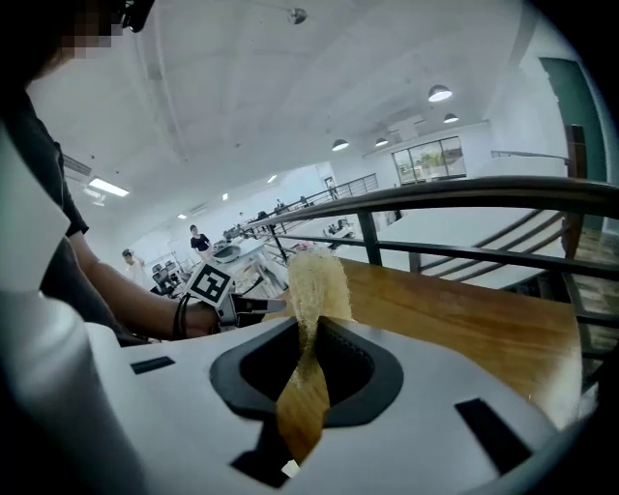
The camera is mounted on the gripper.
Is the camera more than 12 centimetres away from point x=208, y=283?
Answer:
yes
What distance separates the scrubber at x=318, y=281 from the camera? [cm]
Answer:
10.3 centimetres
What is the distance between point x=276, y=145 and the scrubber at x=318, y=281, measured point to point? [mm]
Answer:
4907 millimetres
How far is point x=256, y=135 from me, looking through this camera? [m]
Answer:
3.341 metres
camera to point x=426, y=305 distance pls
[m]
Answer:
0.328 metres
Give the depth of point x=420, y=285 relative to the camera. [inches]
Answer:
15.5 inches
